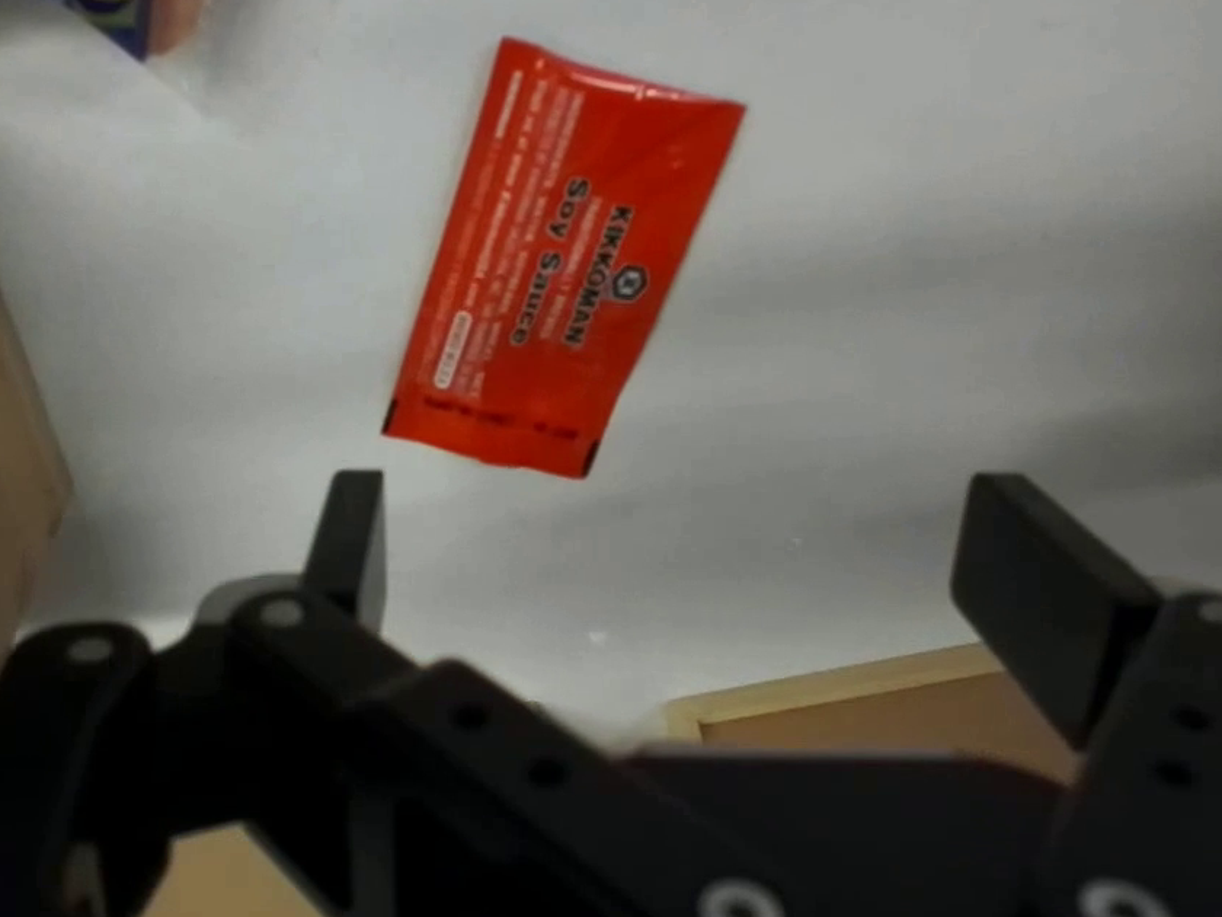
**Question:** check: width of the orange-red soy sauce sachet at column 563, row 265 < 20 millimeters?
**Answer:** no

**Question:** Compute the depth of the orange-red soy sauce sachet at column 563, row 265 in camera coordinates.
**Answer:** ~7.9 inches

